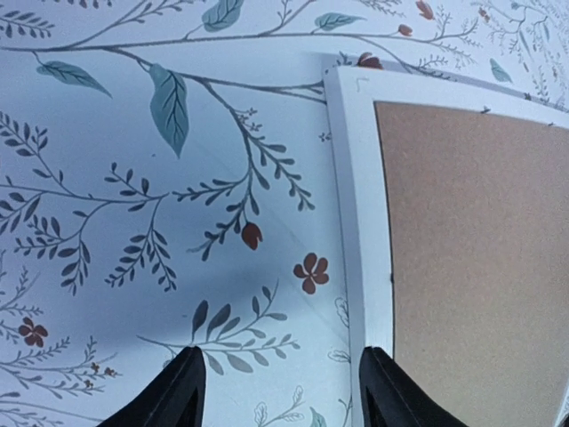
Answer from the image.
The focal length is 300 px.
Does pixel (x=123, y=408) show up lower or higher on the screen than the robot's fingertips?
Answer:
lower
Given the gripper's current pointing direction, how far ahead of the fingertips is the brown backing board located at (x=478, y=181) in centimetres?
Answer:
8.0cm
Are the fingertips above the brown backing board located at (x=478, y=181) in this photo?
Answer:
no
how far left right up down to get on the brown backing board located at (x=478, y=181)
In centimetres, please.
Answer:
11.3cm to the right, 3.7cm up
